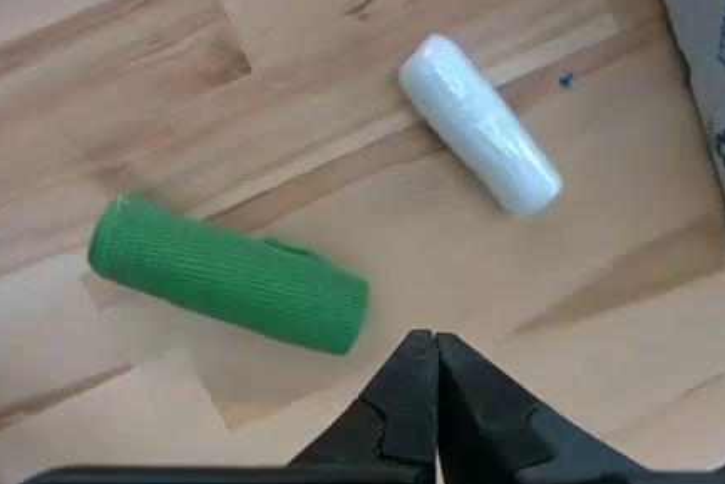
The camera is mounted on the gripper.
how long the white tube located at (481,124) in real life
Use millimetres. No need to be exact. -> Approximately 79 mm.
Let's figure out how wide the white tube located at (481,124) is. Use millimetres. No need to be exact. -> Approximately 27 mm.
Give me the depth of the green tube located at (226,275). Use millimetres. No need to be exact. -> Approximately 200 mm.
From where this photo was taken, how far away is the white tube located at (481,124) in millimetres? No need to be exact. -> Approximately 209 mm.
